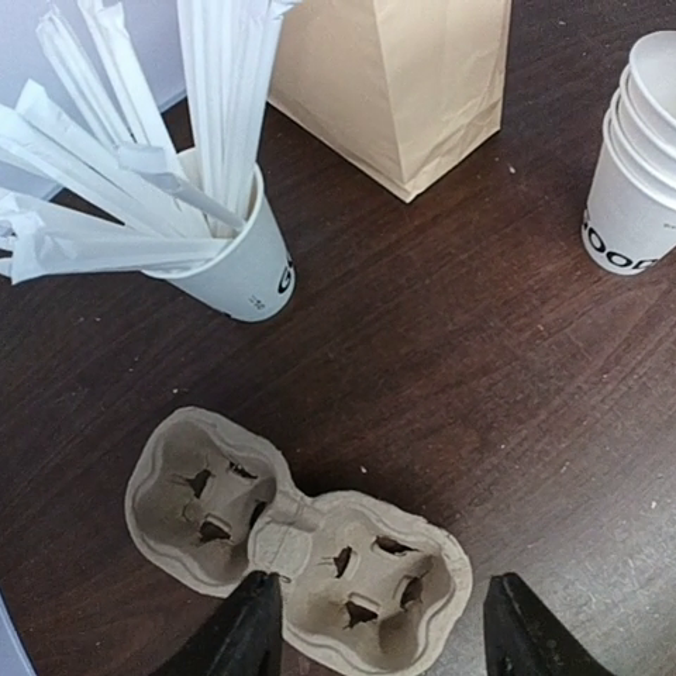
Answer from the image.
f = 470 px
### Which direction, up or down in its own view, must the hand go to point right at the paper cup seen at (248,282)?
up

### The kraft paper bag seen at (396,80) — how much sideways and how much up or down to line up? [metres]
0.006m to the right, 0.126m up

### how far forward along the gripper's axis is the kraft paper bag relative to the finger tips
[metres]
0.206m

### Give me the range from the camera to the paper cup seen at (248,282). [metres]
0.272m

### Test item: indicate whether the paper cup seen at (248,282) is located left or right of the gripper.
left

